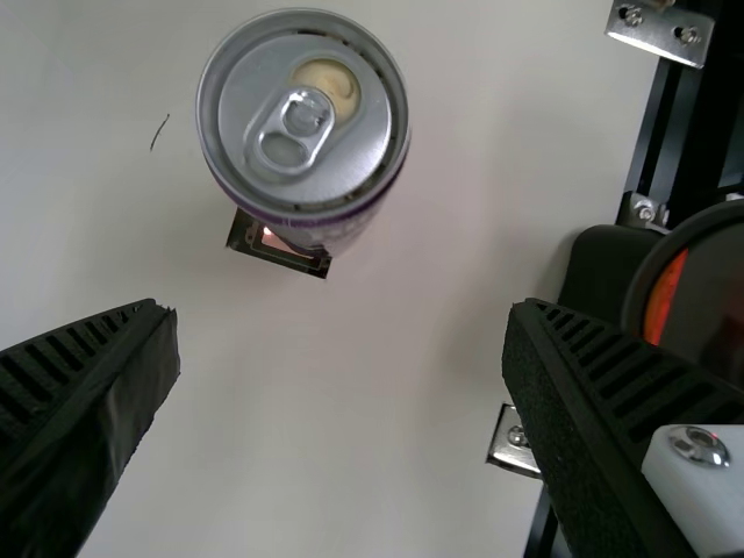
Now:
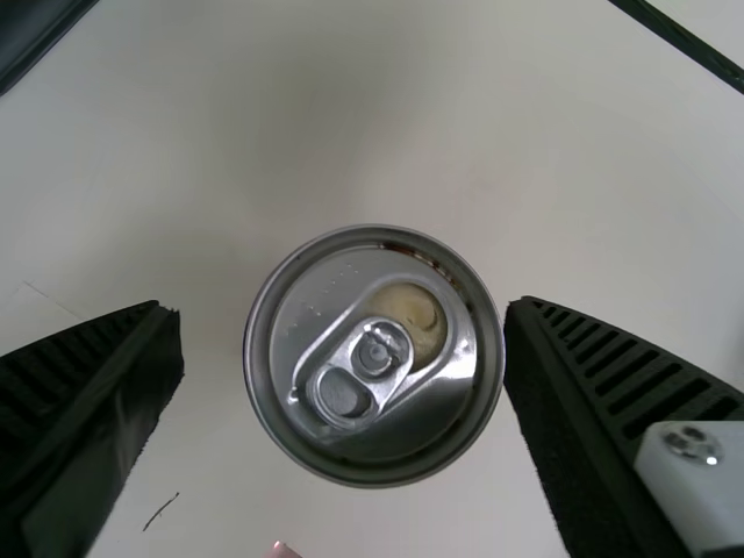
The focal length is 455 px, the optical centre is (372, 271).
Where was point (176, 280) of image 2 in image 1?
out of view
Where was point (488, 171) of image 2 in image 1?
out of view
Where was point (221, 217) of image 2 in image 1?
out of view
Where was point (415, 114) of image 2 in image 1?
out of view
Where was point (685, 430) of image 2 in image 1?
on the gripper
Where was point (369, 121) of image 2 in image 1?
out of view
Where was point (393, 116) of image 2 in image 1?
out of view
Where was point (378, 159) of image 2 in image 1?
out of view
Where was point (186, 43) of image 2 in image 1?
out of view
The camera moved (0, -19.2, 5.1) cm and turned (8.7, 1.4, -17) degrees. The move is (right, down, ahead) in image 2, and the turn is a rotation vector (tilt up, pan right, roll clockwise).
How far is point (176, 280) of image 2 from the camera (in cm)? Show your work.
Match in image 1: out of view, so can't triangulate
Estimated depth: about 23.2 cm
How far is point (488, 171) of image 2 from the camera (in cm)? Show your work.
Match in image 1: out of view, so can't triangulate
Estimated depth: about 26.4 cm
